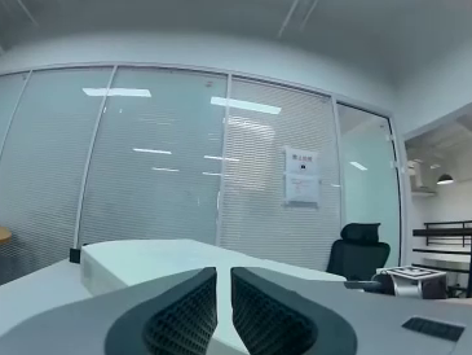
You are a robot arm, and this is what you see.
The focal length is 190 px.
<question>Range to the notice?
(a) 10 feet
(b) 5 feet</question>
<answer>(b) 5 feet</answer>
